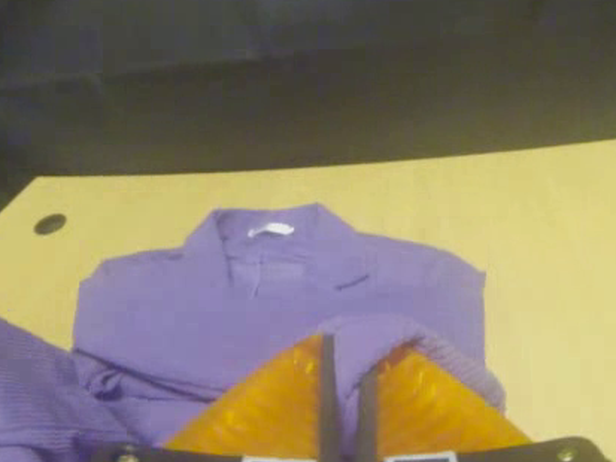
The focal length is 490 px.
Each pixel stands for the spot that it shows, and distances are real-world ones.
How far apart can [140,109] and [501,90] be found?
0.521 meters

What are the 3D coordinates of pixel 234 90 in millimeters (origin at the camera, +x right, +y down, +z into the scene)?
(-103, -214, 619)

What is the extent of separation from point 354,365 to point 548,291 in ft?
1.119

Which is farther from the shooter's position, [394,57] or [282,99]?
[282,99]

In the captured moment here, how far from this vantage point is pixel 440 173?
59.5 cm

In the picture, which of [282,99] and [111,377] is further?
[282,99]

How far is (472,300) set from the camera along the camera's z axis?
1.313 feet

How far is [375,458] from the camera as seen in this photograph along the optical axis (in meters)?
0.089

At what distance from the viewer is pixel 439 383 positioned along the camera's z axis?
12.1cm

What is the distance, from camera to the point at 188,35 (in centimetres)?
57.6

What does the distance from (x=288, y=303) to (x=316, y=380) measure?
316 millimetres

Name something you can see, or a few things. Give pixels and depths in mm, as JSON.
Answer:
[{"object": "purple garment", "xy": [282, 295], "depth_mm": 450}]

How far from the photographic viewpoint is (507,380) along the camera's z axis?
13.55 inches

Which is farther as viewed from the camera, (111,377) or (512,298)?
(512,298)

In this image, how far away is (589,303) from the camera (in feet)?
1.240

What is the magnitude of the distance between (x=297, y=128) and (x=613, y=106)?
0.447m

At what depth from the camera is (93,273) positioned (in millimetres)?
503

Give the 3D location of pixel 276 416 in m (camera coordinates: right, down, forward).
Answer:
(-0.008, 0.052, 0.108)
